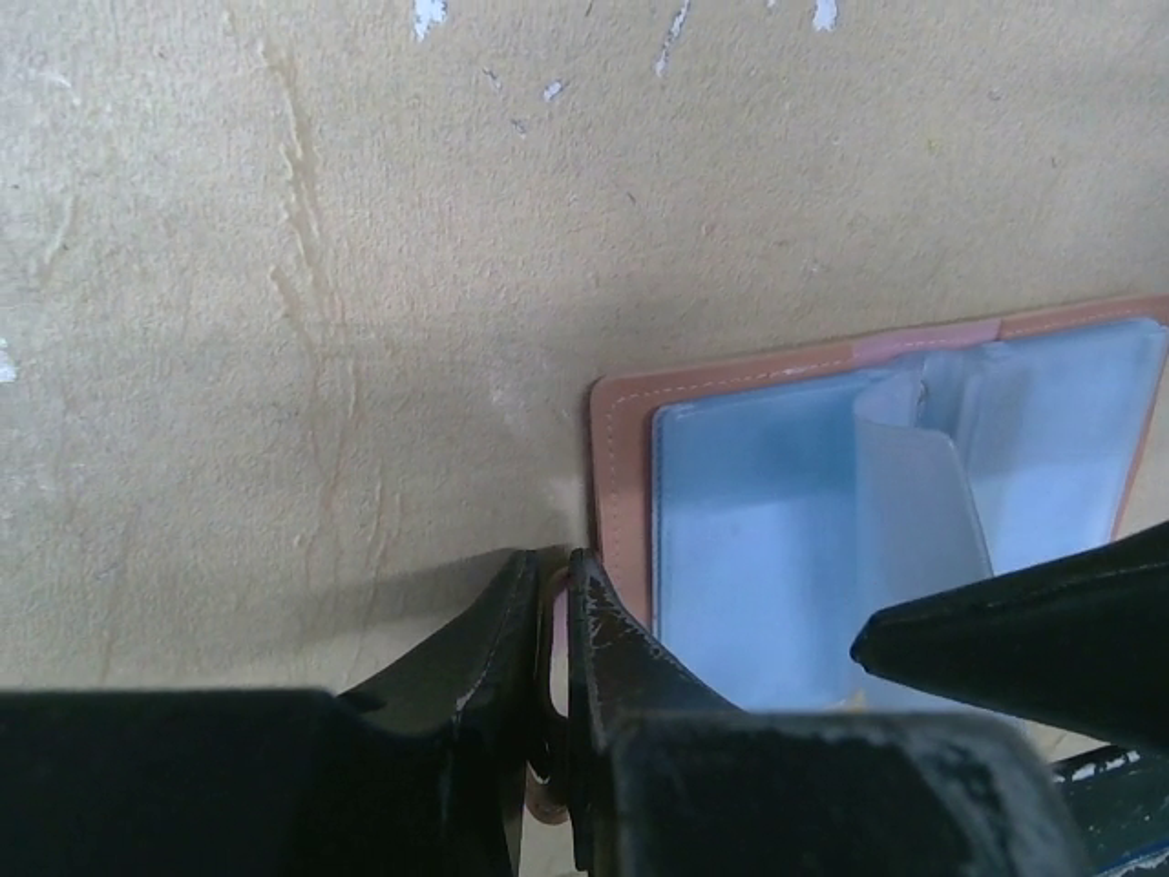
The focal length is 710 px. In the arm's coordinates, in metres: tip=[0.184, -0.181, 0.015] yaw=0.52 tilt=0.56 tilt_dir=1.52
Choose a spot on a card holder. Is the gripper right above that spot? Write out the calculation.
Card holder: pixel (822, 501)
Spot straight below the gripper: (548, 554)
Offset right in the image ≈ 0.064 m
Offset up in the image ≈ 0.006 m
Image right, in the arm's axes = (cos(yaw), sin(yaw)) = (cos(0.52), sin(0.52)) = (0.868, 0.497)
Image up, in the arm's axes = (-sin(yaw), cos(yaw)) = (-0.497, 0.868)
Move = offset right × image right + offset up × image up = 0.064 × (0.868, 0.497) + 0.006 × (-0.497, 0.868) = (0.053, 0.037) m
Goal = tip + move = (0.184, -0.181) + (0.053, 0.037) = (0.237, -0.144) m
Length of the move = √(0.053² + 0.037²) = 0.065 m
Lined up (within 0.02 m)? 0.065 ≥ 0.02, so no
